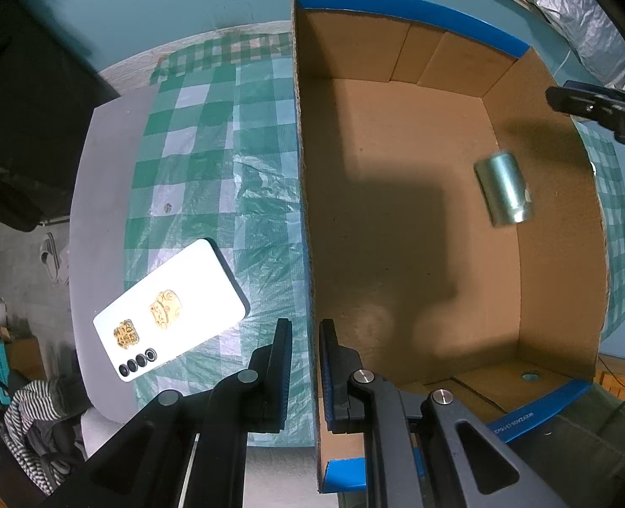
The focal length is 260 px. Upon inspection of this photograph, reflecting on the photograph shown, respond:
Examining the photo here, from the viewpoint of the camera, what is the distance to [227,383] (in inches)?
2.80

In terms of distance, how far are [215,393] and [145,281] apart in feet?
0.574

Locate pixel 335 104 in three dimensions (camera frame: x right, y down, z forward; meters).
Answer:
(0.023, -0.140, 0.214)

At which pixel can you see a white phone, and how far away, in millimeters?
[168,307], 193 millimeters

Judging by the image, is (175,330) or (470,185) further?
(470,185)

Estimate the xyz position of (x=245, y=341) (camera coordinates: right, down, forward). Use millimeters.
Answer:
(-53, 71, 196)

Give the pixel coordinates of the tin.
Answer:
(504, 189)

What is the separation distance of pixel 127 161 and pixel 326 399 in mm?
278

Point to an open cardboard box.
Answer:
[410,11]

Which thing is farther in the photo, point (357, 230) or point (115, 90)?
point (115, 90)

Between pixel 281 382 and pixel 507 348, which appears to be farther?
pixel 507 348

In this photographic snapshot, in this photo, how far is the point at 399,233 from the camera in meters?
0.206

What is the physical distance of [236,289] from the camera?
0.199 meters

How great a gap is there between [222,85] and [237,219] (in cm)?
14.9

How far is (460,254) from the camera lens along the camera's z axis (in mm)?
205

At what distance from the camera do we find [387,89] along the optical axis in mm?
218

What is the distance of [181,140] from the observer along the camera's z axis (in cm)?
21.0

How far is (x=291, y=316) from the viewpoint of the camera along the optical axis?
200 mm

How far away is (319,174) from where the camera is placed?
208 millimetres
